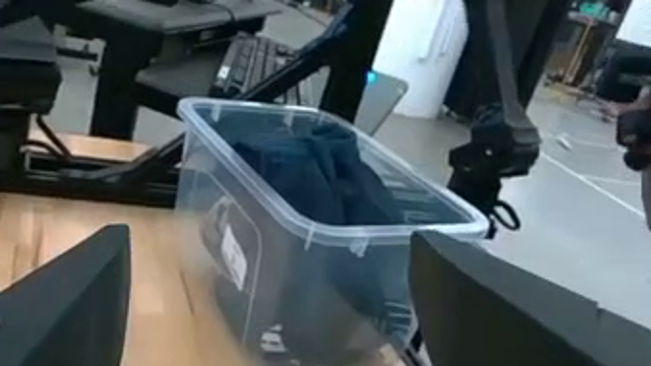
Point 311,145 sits 0.484 m from the camera.
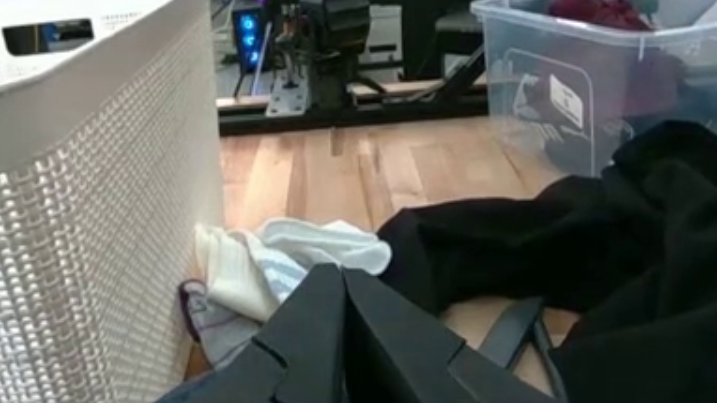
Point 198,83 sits 0.408 m from the camera.
